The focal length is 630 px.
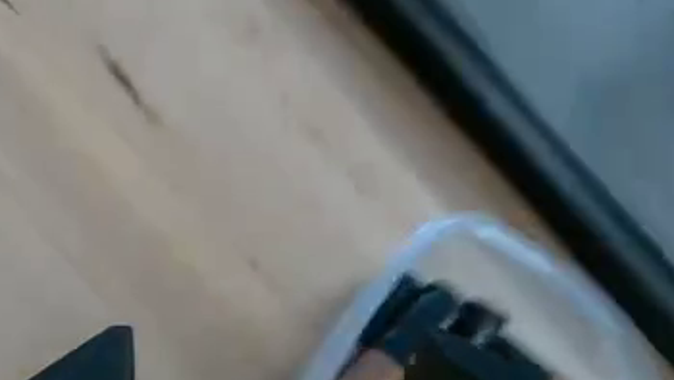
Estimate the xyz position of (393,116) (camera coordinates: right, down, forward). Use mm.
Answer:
(20, -27, 245)

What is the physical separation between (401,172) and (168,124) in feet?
0.28

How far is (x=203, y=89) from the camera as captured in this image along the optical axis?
218 millimetres

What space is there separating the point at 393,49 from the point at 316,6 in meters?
0.03

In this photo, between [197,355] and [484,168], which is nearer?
[197,355]

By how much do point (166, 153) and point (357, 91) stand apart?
0.254 ft

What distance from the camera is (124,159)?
19.8 centimetres

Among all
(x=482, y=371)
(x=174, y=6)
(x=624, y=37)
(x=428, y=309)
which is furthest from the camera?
(x=624, y=37)

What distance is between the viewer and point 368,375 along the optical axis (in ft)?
0.54

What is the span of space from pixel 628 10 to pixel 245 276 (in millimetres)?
1316

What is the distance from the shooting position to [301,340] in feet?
0.67

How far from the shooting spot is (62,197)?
18.6cm

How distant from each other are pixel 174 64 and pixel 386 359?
123mm

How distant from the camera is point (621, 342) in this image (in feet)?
0.81

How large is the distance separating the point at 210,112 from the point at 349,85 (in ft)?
0.18

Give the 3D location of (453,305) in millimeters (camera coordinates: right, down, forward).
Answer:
(32, 33, 184)

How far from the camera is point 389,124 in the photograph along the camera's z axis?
243 mm

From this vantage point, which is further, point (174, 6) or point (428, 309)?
point (174, 6)

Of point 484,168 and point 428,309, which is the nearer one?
point 428,309

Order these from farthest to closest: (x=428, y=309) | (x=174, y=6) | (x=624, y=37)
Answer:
(x=624, y=37) > (x=174, y=6) > (x=428, y=309)

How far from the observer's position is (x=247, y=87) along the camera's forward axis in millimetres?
225

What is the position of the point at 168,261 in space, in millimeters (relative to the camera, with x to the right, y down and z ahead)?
(-54, 23, 194)

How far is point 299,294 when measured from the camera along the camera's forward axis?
0.682 feet
